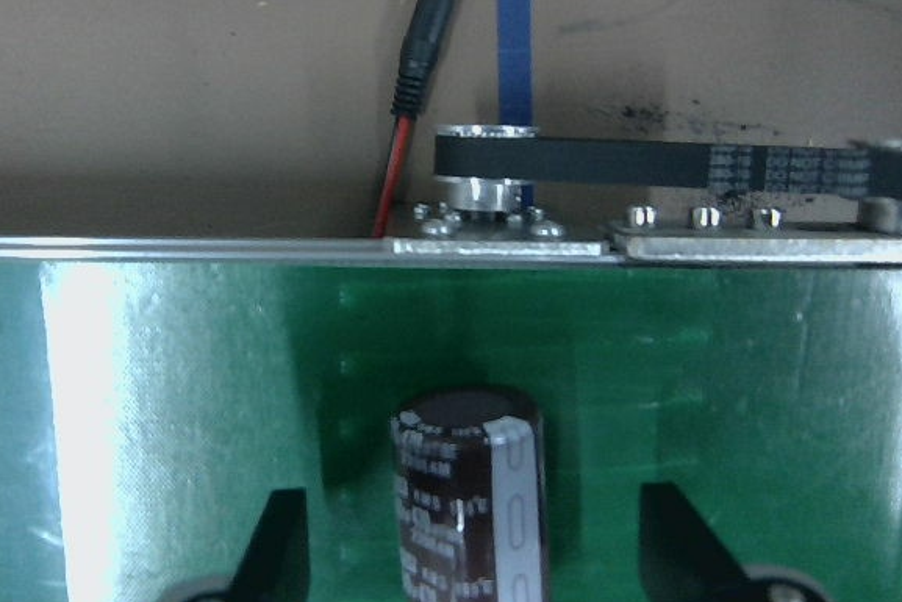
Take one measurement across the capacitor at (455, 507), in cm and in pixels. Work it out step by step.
Physical size ~ 3.1 cm
Edges: (396, 510), (543, 503)
Size in pixels = sqrt((543 - 396)**2 + (510 - 503)**2) = 147 px
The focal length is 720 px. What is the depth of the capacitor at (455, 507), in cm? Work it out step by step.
Depth = focal length * physical size / size in pixels = 720 * 3.1 / 147 = 15.2 cm
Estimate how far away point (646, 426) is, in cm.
16.5
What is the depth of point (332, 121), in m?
0.22
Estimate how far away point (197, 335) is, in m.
0.16
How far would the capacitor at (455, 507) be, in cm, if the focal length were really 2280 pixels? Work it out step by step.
Depth = focal length * physical size / size in pixels = 2280 * 3.1 / 147 = 48.1 cm
